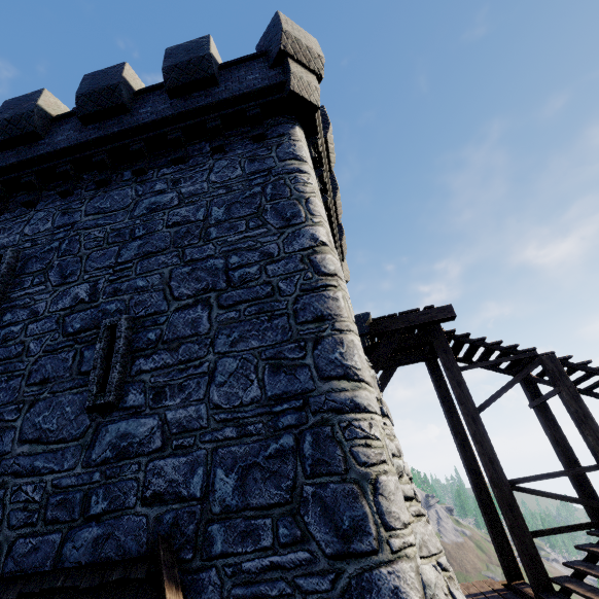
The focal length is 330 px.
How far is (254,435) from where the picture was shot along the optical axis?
436cm

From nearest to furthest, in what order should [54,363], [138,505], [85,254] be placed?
[138,505]
[54,363]
[85,254]

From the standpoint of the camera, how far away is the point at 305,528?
3.73m

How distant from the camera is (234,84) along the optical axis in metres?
8.38

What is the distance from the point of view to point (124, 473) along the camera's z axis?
4446 mm

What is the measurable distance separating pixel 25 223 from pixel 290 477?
863 cm

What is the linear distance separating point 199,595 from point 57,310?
5364 millimetres

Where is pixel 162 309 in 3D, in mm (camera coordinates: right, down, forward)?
(-2411, 172, 5769)

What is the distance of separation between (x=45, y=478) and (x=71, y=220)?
5570 millimetres

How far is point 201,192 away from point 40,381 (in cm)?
463

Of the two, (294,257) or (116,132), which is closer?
(294,257)

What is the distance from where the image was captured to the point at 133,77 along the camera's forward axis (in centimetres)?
943

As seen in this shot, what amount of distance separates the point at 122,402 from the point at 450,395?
867 centimetres

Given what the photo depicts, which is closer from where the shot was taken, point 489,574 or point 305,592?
point 305,592

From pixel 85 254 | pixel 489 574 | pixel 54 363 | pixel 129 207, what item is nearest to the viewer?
pixel 54 363

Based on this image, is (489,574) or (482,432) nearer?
(482,432)

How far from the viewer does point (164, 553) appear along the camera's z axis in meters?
3.78

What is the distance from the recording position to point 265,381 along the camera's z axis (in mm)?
4714

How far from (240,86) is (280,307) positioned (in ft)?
20.7

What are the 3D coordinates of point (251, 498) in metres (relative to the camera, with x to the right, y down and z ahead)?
(-0.58, 2.42, 3.99)

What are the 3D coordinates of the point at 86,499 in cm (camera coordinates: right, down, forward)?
(-283, 267, 437)

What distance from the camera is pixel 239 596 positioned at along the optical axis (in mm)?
3539

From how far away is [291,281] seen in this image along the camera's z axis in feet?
18.1
